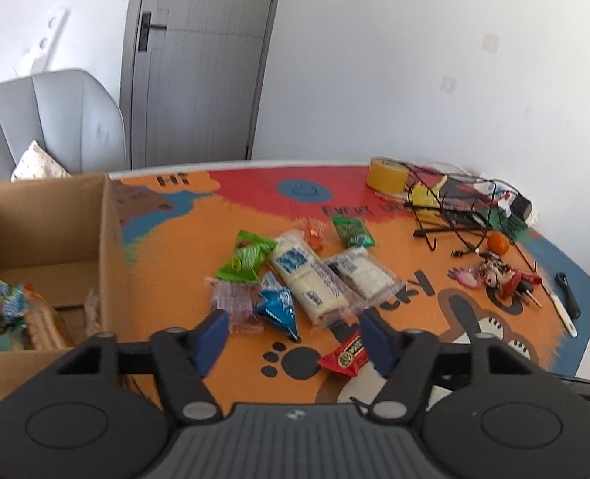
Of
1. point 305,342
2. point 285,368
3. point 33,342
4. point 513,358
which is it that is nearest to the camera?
point 513,358

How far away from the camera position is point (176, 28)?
57.48 inches

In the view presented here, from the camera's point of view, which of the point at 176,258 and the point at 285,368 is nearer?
the point at 285,368

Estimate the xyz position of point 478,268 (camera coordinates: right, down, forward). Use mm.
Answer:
(276, 43, 431)

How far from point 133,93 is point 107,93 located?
3.206 ft

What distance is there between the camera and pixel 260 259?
0.335m

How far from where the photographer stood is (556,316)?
369 mm

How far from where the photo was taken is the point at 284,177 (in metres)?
0.592

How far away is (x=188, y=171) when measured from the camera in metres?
0.541

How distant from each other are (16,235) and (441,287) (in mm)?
495

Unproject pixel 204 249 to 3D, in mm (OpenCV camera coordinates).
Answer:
(-104, 12, 366)

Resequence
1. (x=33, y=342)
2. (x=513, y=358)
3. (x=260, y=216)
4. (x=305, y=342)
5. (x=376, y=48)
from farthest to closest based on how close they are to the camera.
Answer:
(x=376, y=48), (x=260, y=216), (x=305, y=342), (x=33, y=342), (x=513, y=358)

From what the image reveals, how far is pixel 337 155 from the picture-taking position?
137.1 cm

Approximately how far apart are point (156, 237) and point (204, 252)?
0.213ft

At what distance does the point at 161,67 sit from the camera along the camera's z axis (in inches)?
61.23

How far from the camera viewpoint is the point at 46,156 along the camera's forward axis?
64.4cm

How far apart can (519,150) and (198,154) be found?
1.821 meters

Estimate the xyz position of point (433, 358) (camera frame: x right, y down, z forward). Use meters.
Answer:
(0.039, 0.033, 0.081)

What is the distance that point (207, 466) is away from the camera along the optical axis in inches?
1.71

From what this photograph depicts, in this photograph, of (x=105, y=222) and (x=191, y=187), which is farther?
(x=191, y=187)

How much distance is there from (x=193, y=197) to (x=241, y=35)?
5.551 feet

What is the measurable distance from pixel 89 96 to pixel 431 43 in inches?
41.81

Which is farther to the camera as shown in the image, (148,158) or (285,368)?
(148,158)
